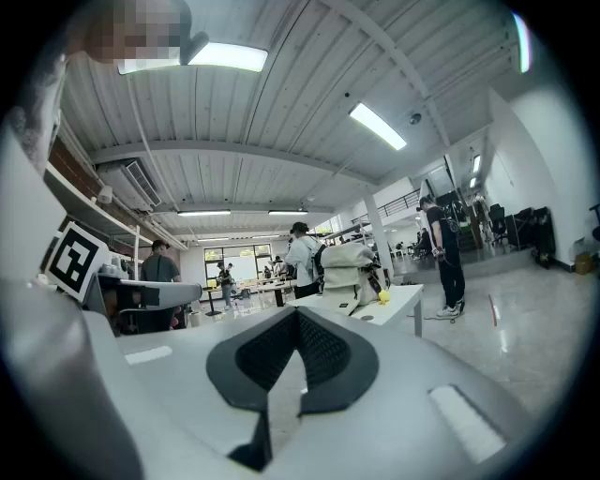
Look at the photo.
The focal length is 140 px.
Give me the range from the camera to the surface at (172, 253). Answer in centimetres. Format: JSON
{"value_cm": 437.3}
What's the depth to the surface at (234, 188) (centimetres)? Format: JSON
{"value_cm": 284.6}
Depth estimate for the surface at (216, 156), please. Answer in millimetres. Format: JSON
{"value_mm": 1864}
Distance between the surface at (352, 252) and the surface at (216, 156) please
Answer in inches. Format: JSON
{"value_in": 94.5}
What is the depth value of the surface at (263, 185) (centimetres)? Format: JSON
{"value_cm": 296.6}
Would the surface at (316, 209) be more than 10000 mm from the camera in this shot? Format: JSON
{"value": false}
